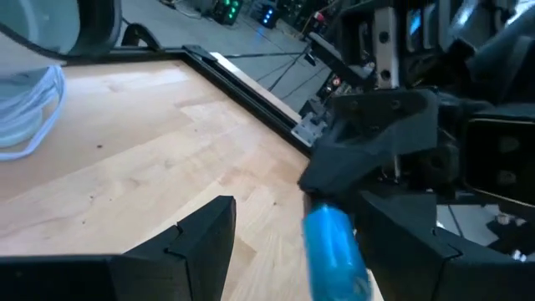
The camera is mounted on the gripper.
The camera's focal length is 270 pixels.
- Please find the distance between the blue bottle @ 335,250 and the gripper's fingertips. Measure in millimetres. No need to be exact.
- Looks like 34 mm.
